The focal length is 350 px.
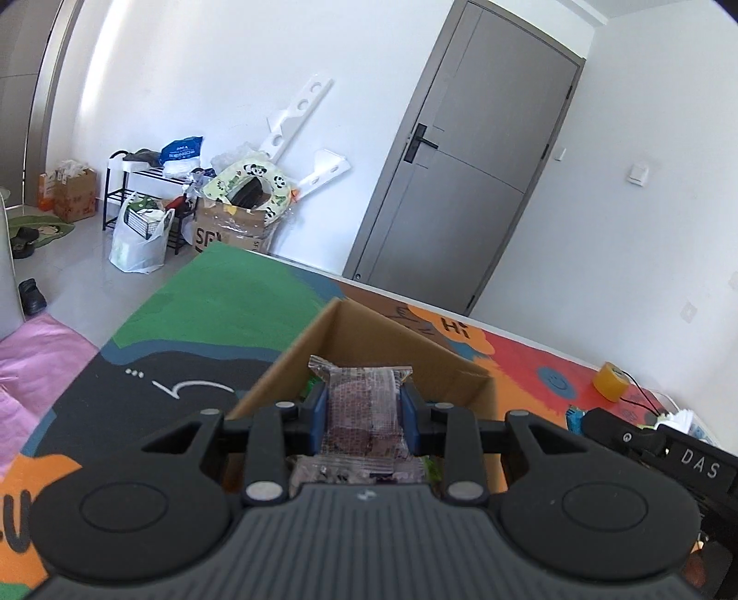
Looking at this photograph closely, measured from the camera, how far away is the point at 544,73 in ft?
4.728

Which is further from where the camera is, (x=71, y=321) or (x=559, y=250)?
(x=559, y=250)

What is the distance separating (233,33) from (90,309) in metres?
1.618

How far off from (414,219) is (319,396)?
1891mm

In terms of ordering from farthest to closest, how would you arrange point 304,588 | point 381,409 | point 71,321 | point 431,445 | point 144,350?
point 71,321 → point 144,350 → point 381,409 → point 431,445 → point 304,588

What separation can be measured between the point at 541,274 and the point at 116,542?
176.5 cm

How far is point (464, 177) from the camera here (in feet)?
5.849

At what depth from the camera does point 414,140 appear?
66.20 inches

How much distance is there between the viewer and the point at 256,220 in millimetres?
1563

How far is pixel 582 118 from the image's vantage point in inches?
54.24

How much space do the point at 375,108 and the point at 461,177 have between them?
611 mm

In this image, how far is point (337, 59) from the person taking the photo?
145.8cm

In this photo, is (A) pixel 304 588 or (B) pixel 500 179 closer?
(A) pixel 304 588

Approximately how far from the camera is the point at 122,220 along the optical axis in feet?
4.599

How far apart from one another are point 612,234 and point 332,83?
5.010 feet

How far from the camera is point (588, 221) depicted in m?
1.255

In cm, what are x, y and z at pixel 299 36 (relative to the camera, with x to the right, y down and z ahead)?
(-35.2, -145.2, 138.2)

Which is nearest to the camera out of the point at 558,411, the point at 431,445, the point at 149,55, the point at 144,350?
the point at 431,445

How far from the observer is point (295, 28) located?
1.354m

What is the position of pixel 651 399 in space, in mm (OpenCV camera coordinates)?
(765, 241, 655)

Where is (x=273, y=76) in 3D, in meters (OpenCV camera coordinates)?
(-0.493, -1.246, 1.491)

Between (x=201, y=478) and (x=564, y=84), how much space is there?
90.74 inches

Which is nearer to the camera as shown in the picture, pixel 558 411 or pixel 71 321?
pixel 558 411
